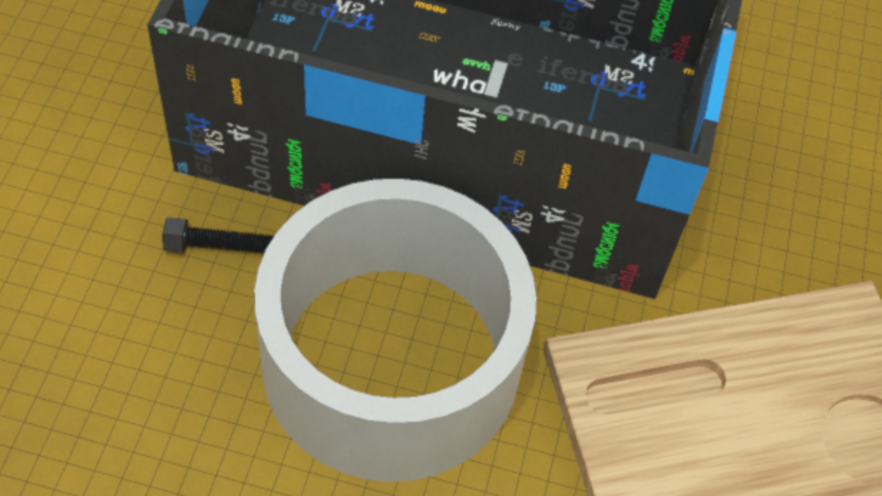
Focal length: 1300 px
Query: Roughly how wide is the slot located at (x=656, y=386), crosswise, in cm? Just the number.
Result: 1.4
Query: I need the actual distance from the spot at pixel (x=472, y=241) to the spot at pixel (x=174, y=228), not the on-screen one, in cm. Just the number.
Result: 11.2
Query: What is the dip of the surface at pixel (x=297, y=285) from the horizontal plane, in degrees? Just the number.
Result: 90
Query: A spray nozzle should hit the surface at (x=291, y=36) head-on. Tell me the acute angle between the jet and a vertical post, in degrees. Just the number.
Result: 0
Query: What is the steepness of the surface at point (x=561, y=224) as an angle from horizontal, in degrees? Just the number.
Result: 90
